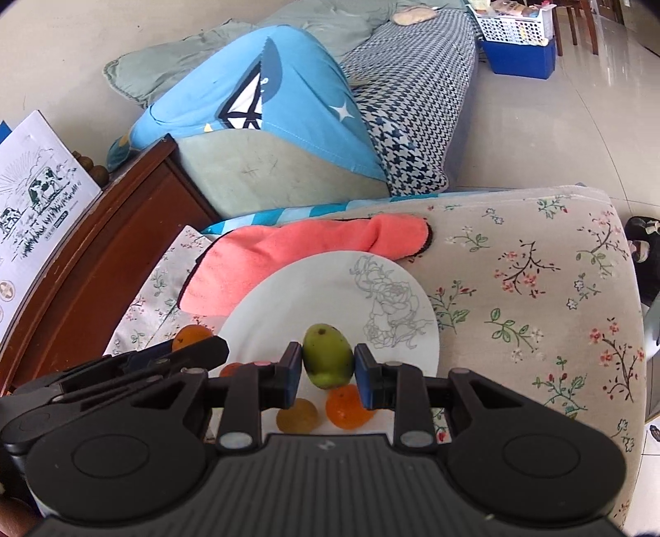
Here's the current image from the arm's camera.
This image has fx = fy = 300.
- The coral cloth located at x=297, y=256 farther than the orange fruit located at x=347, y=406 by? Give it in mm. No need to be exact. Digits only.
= 138
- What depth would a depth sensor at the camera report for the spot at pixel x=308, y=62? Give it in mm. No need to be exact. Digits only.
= 258
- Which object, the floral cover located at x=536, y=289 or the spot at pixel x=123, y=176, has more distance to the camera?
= spot at pixel x=123, y=176
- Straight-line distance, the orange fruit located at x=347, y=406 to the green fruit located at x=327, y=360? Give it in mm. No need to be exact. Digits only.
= 60
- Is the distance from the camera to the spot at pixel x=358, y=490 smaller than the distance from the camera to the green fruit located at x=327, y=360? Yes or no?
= Yes
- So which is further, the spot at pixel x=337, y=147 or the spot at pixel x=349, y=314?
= spot at pixel x=337, y=147
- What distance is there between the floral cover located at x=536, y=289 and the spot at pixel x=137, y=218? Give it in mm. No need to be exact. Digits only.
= 507
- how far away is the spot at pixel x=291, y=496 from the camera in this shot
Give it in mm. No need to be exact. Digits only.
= 42
